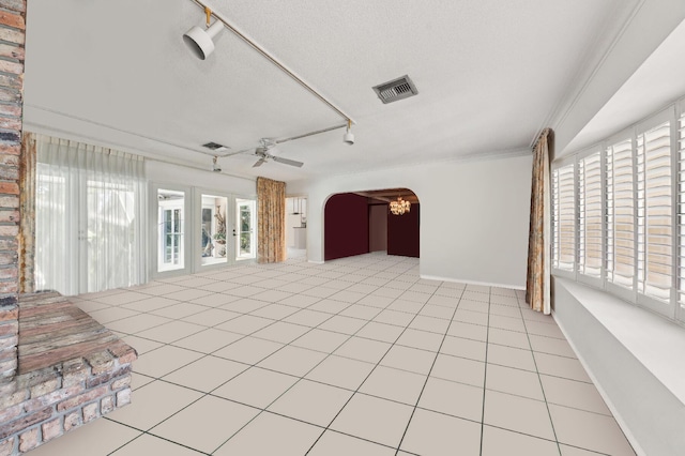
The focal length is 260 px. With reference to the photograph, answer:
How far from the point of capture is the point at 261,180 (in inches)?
297

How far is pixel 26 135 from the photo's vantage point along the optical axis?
3721mm

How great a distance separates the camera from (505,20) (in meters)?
1.73

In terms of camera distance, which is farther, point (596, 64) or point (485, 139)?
point (485, 139)

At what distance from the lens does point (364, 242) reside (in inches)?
406

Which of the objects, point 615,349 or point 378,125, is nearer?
point 615,349

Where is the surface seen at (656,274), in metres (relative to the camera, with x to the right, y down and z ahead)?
(2.20, 0.33, 1.86)

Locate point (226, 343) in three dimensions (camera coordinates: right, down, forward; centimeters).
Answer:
(-115, 114, 262)

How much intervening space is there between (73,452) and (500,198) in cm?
592

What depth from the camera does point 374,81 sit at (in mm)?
2471

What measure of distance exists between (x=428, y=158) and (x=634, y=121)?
11.0 feet

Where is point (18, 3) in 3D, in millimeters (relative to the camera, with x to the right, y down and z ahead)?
(-1575, -1091, 1287)

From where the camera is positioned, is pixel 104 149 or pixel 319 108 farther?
pixel 104 149

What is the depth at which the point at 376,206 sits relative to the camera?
11.3 m

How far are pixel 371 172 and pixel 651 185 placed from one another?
505 centimetres

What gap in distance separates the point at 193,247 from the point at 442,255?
553cm

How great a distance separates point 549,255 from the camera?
3.49 meters

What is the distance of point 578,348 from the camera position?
2.42 metres

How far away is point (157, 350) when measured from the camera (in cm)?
244

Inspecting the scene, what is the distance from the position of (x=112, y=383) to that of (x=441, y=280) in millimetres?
5223

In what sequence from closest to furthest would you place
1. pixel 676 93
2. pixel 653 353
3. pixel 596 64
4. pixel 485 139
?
pixel 653 353, pixel 676 93, pixel 596 64, pixel 485 139

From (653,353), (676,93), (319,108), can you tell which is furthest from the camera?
(319,108)

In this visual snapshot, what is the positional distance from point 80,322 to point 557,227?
5.16 metres
